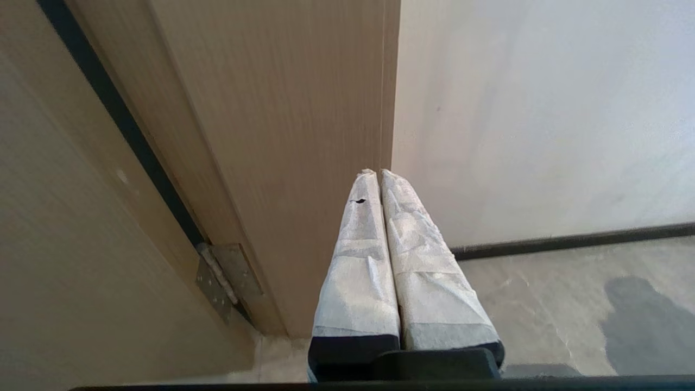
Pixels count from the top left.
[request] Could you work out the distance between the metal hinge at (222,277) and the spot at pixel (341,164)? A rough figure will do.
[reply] 291 millimetres.
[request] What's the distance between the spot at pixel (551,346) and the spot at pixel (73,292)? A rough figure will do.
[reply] 828 millimetres.
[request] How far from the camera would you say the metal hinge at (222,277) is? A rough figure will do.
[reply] 555 millimetres.
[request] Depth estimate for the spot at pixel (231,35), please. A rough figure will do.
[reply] 289 millimetres.
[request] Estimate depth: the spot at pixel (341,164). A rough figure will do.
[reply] 399 millimetres.
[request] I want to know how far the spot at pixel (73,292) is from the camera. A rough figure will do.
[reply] 429 millimetres.
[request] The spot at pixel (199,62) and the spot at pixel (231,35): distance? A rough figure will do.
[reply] 39 millimetres.
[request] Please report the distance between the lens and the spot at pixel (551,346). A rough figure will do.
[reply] 722 millimetres.
